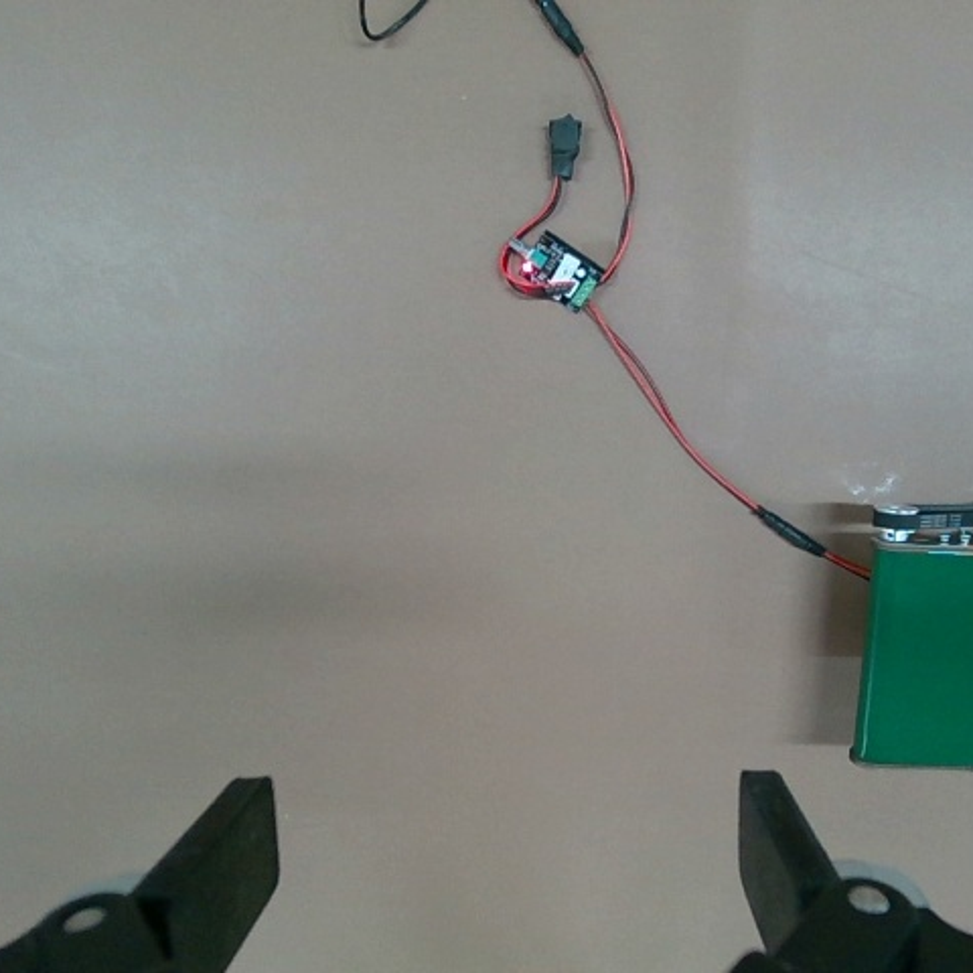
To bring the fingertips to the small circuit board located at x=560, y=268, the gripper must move 0.9 cm right, 18.3 cm up and 38.4 cm forward.
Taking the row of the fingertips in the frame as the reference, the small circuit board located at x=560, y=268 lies above it.
